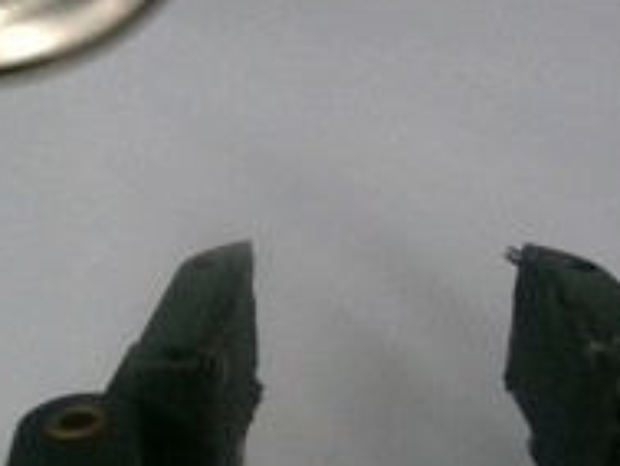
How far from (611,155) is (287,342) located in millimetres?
120

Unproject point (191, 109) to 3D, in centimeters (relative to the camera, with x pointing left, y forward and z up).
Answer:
(4.0, 24.7, 4.2)

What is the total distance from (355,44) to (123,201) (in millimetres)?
100

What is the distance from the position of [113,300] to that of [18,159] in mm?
66

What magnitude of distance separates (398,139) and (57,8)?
0.459 ft

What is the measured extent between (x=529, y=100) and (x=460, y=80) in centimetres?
2.4

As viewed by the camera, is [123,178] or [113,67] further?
[113,67]

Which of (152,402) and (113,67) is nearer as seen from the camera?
(152,402)

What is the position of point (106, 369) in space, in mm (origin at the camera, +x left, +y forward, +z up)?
(57, 200, -39)

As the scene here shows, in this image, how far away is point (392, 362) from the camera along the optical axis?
0.20 m

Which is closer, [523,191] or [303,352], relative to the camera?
[303,352]

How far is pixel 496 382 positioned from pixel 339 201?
7.3cm

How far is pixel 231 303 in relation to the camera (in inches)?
3.43

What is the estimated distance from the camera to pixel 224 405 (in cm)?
7.9

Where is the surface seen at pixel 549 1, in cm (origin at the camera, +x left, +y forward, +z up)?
(-8.8, 26.4, 8.4)

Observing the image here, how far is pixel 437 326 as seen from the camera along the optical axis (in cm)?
20.1

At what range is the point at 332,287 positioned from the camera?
0.686 feet

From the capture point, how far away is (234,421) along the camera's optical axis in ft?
0.28

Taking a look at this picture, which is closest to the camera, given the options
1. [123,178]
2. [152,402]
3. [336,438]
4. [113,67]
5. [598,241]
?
[152,402]

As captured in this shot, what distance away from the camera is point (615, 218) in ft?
0.71

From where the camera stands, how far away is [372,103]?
244 millimetres

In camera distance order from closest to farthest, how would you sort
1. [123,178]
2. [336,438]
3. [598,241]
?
[336,438] → [598,241] → [123,178]

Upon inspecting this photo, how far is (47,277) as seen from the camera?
21.6 centimetres
